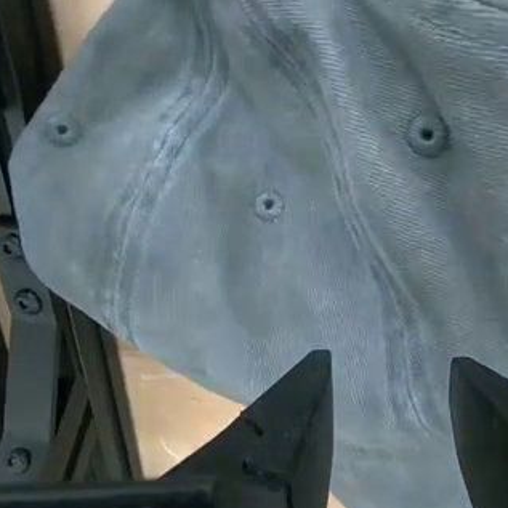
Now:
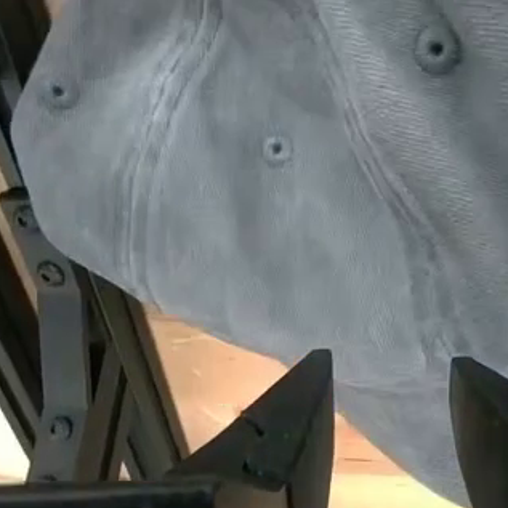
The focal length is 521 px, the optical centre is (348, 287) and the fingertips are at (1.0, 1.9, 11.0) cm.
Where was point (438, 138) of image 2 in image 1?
[421, 214]
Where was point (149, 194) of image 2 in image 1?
[142, 236]
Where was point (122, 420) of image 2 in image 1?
[83, 453]
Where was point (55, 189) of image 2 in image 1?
[46, 222]
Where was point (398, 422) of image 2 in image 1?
[361, 477]
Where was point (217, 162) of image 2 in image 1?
[210, 212]
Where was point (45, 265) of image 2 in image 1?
[24, 292]
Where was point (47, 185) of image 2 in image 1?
[38, 217]
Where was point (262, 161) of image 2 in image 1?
[253, 214]
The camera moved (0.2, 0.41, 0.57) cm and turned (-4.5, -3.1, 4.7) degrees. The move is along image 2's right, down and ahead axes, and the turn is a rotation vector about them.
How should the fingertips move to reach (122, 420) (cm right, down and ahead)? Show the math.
Same point in image 1: (83, 453)
Lens distortion: small, but the parallax is too slight for a reliable depth
Depth: about 20.6 cm
Right of the camera = (x - centre x) * depth / focal length = (122 - 348) * 20.6 / 521 = -8.9 cm
Down from the camera = (y - centre y) * depth / focal length = (420 - 287) * 20.6 / 521 = 5.3 cm
Offset = (right, down, depth) - fingertips = (-8.9, 5.3, 20.6) - (1.0, 1.9, 11.0) = (-9.9, 3.4, 9.6) cm
Would closing now pinch that exact spot? no
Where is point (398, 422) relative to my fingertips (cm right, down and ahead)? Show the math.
Same point in image 1: (361, 477)
Lens distortion: small
Corrected for the turn = (361, 477) rotated by (4.5, 3.1, -4.7) degrees = (402, 430)
Disparity in y = 430 - 422 = 8 px, too small to triangulate
Depth: about 17.0 cm
Right of the camera = (x - centre x) * depth / focal length = (398 - 348) * 17.0 / 521 = 1.6 cm
Down from the camera = (y - centre y) * depth / focal length = (422 - 287) * 17.0 / 521 = 4.4 cm
Offset = (right, down, depth) - fingertips = (1.6, 4.4, 17.0) - (1.0, 1.9, 11.0) = (0.6, 2.5, 6.0) cm
Would closing now pinch that exact spot? no
